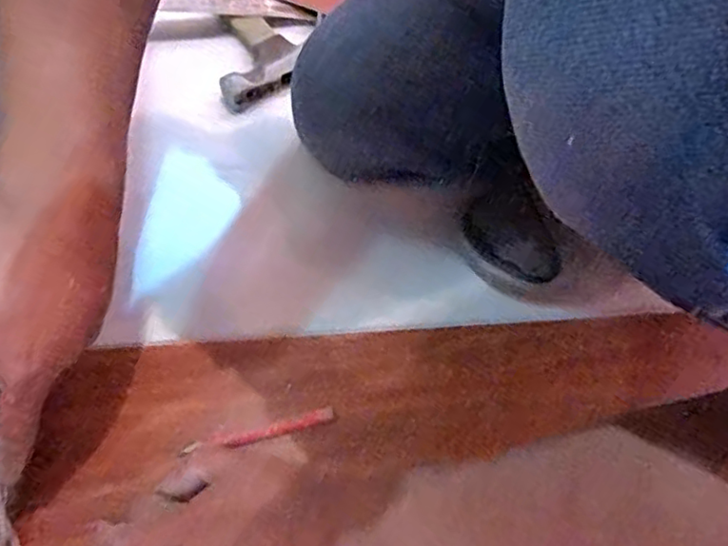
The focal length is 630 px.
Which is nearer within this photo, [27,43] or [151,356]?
[27,43]

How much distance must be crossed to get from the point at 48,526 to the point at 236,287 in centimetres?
20.7

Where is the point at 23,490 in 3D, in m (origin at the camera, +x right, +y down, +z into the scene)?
(-0.221, 0.141, 0.394)

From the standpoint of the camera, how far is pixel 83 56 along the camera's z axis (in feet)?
0.997

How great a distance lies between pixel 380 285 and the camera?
499mm

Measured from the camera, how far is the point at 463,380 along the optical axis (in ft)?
1.498

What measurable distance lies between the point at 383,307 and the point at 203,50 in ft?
1.036

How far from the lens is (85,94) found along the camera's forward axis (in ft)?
1.009

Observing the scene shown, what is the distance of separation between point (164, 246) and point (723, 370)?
416 millimetres

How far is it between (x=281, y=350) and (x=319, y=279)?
0.220 feet

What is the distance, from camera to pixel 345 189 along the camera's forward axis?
526mm

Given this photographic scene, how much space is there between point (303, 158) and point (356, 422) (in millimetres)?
229

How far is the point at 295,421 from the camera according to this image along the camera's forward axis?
1.416 feet

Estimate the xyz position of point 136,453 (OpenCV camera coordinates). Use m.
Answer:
(-0.152, 0.121, 0.411)

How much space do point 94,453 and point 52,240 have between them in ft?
0.559

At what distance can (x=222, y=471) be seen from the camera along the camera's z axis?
1.274ft

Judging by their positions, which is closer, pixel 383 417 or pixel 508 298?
pixel 383 417

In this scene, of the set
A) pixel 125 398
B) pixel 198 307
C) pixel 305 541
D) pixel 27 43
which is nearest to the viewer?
pixel 27 43

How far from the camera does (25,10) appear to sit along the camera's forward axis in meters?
0.291

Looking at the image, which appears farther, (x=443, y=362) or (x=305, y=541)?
(x=443, y=362)

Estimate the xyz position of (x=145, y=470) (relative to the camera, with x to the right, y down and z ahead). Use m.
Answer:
(-0.144, 0.130, 0.404)

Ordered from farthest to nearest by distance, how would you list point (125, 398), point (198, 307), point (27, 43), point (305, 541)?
point (198, 307) → point (125, 398) → point (305, 541) → point (27, 43)

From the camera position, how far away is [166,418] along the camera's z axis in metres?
0.424
